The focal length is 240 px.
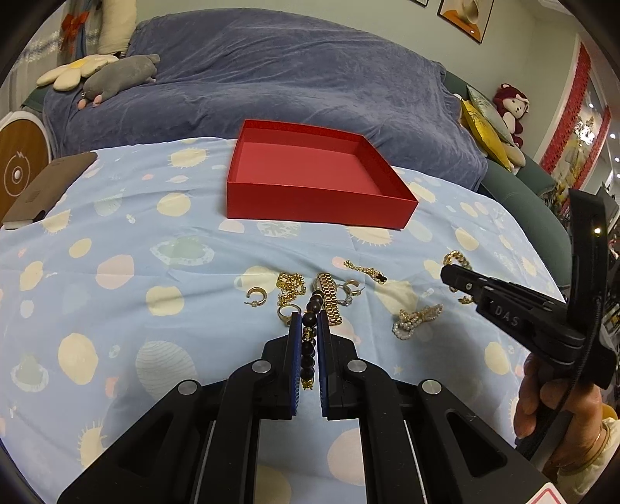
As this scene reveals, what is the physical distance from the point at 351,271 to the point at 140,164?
0.375 meters

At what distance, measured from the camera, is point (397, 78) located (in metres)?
1.057

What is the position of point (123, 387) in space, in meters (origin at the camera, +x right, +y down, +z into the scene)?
(-0.142, 0.096, 0.120)

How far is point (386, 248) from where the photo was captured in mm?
293

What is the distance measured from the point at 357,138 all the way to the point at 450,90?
151.7 centimetres

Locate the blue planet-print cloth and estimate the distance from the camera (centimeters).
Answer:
[116, 240], 20.3 centimeters

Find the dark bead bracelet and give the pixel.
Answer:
(309, 341)

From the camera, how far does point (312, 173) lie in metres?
0.379

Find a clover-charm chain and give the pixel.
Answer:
[366,270]

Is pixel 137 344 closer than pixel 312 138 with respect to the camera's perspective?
Yes

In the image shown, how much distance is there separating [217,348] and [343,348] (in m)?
0.123

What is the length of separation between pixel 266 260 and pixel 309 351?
0.422 ft

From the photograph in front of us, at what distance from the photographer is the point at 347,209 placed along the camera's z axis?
284 mm

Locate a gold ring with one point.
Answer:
(288, 313)

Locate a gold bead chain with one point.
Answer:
(290, 287)

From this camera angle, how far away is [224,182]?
31.2 cm

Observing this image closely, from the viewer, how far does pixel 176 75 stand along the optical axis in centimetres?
79.9

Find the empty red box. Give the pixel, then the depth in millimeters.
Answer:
(318, 206), 273 millimeters

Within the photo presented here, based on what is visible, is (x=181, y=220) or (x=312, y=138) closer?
(x=181, y=220)

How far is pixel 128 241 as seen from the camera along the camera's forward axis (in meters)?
0.207

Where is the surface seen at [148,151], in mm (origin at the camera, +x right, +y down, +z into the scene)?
(-301, -201, 333)

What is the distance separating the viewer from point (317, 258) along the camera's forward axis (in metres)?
0.248

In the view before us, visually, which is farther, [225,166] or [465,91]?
[465,91]
